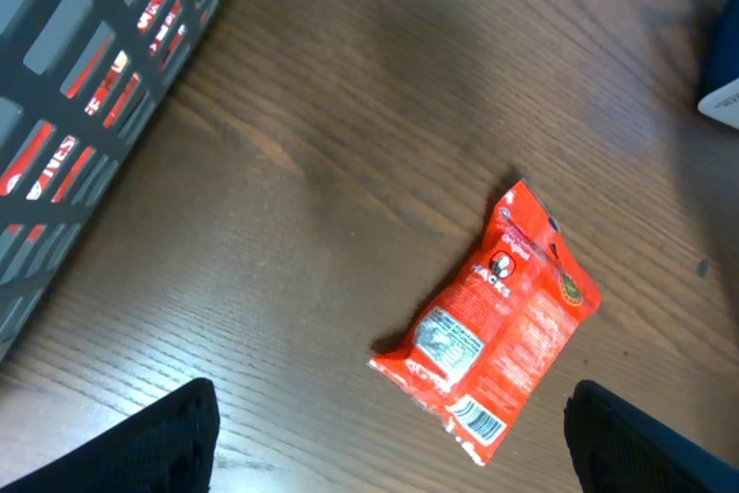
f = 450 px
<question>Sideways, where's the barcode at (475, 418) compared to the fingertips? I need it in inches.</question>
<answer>right by 2.3 in</answer>
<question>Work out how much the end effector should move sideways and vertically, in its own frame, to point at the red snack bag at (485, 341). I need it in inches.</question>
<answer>right by 2.5 in, then down by 4.4 in</answer>
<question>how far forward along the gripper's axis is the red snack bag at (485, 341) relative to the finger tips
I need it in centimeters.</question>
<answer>16.5 cm</answer>
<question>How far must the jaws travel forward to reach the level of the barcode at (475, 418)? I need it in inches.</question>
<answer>5.7 in</answer>
